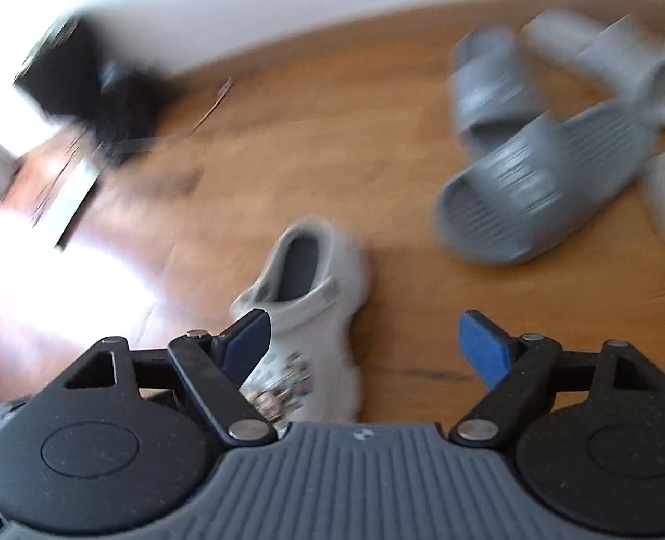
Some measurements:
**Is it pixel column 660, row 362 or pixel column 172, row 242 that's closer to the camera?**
pixel column 660, row 362

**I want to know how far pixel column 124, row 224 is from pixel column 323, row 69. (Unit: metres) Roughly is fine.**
about 0.49 m

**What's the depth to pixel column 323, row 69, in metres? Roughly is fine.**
about 0.61 m

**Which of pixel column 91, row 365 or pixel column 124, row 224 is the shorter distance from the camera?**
pixel column 91, row 365

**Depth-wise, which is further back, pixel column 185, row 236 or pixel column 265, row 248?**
pixel column 185, row 236

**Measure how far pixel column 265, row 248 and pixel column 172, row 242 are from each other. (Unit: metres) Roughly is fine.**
about 0.21 m

